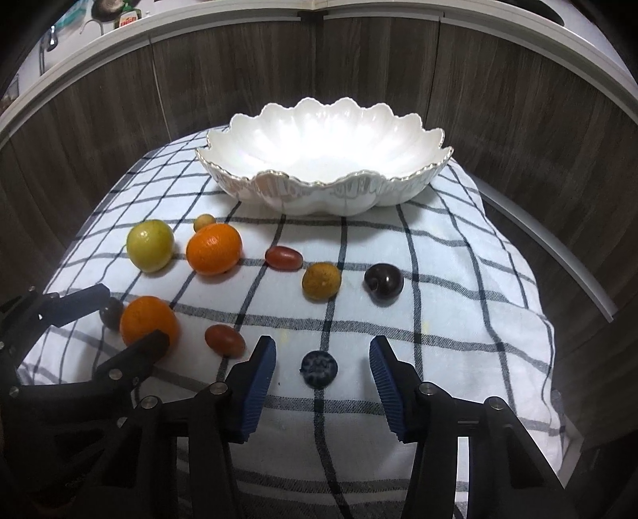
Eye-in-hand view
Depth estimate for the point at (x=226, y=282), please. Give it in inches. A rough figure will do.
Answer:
7 inches
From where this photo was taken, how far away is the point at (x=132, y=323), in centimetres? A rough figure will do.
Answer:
12 centimetres
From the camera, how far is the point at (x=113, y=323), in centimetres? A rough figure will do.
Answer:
14 centimetres
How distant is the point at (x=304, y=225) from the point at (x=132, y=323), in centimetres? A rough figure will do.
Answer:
17 centimetres
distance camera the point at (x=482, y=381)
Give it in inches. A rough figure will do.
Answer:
5 inches
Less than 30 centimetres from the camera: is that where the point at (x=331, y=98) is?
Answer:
no
